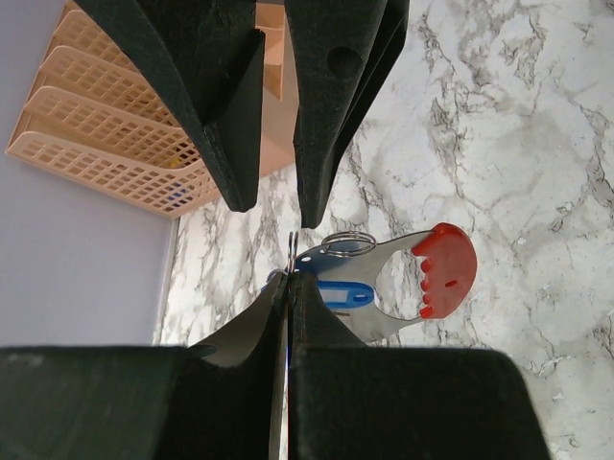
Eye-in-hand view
In camera coordinates, the spot at (463, 108) has a depth of 40.6 centimetres.
The depth of the spot at (24, 196) is 54.6 centimetres.
From where the picture was taken, the spot at (473, 414) is about 3.0 centimetres away.
Seen from the camera, the spot at (597, 385) lies at a depth of 26.6 centimetres.
